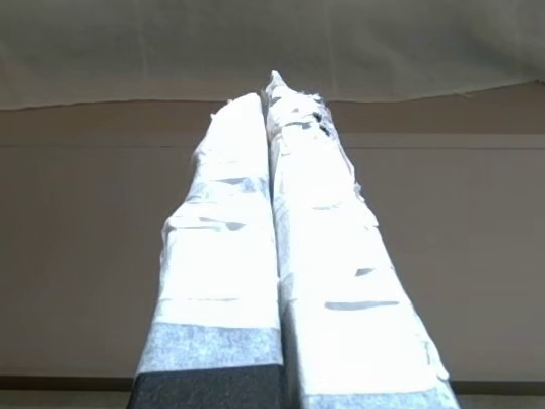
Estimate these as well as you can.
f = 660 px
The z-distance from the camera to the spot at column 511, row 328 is 66.3 centimetres.
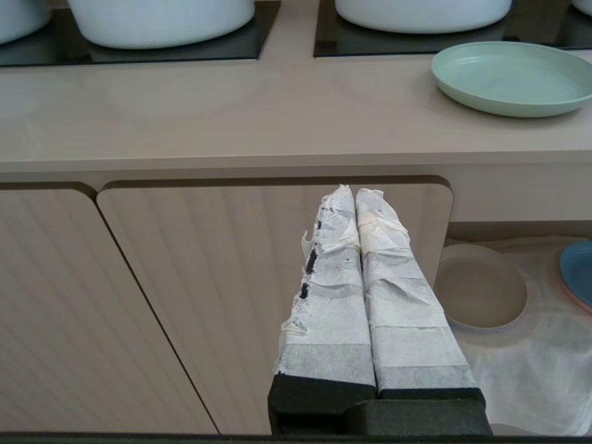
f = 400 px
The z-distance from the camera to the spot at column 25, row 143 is 48.5 centimetres.
